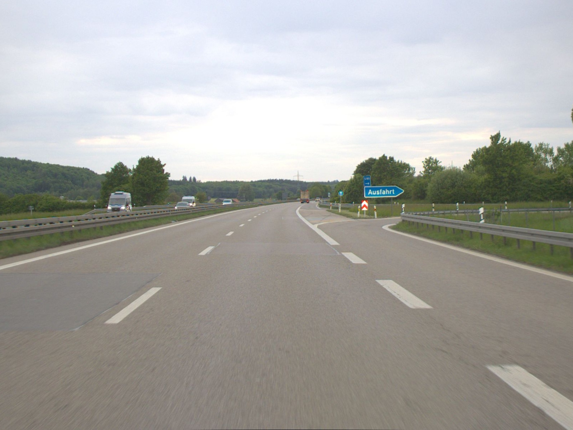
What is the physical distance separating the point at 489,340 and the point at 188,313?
465 cm

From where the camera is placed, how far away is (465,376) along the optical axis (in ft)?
34.6

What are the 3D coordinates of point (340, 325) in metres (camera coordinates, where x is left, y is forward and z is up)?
(-0.64, 14.79, -1.33)

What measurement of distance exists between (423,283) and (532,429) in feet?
45.6

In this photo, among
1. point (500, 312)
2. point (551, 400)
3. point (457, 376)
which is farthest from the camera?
point (500, 312)

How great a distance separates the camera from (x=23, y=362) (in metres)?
11.4

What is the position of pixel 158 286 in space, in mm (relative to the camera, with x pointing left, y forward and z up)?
(2213, 21171, -1225)

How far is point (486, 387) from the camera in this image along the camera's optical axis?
394 inches

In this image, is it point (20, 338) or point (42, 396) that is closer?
point (42, 396)

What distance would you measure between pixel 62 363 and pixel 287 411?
3.19 metres

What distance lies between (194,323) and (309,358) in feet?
11.5

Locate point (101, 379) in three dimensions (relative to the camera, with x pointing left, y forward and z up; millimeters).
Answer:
(1552, 10316, -1374)

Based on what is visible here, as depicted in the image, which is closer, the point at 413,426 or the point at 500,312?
the point at 413,426

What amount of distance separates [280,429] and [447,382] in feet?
8.31

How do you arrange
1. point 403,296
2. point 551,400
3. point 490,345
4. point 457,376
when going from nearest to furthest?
point 551,400 → point 457,376 → point 490,345 → point 403,296

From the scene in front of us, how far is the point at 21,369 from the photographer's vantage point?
10922mm

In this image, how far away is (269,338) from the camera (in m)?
13.5

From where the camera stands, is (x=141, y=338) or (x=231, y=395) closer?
(x=231, y=395)

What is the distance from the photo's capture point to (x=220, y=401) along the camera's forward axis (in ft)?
30.6

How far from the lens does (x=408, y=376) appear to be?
10554 mm

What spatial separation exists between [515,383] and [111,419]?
3.57 m

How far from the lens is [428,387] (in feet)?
32.7

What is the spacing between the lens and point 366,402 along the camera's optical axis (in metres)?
9.20
